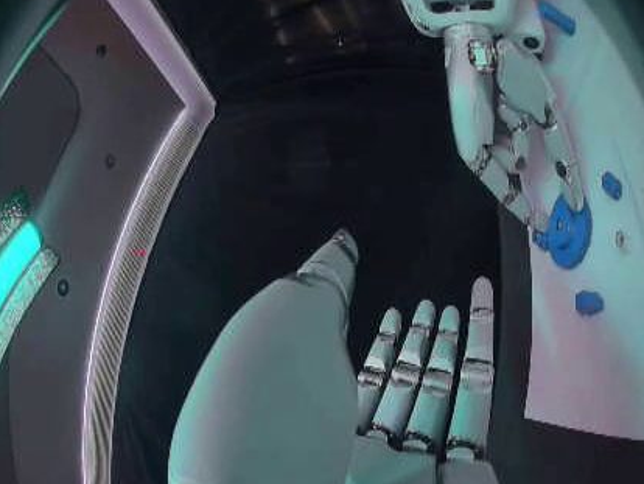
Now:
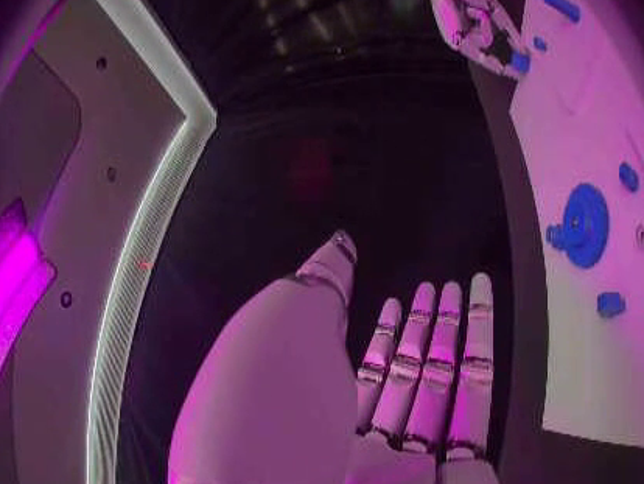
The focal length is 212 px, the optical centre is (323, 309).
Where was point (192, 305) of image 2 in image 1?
[189, 294]
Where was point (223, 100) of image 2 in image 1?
[222, 89]
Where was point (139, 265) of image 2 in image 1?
[136, 253]
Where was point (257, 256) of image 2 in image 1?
[255, 246]
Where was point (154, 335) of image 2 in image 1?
[151, 323]
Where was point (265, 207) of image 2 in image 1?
[264, 198]
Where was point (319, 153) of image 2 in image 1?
[319, 146]
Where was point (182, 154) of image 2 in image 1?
[181, 142]
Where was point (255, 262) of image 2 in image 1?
[254, 252]
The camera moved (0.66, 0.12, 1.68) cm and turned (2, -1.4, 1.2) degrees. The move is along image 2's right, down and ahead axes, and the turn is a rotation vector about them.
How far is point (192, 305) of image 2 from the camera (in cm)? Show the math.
Same point in image 1: (189, 294)
Lens distortion: too large to triangulate
Depth ≈ 85.2 cm
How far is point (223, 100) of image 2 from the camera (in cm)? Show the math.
Same point in image 1: (222, 89)
Lens distortion: too large to triangulate
Depth ≈ 144.2 cm
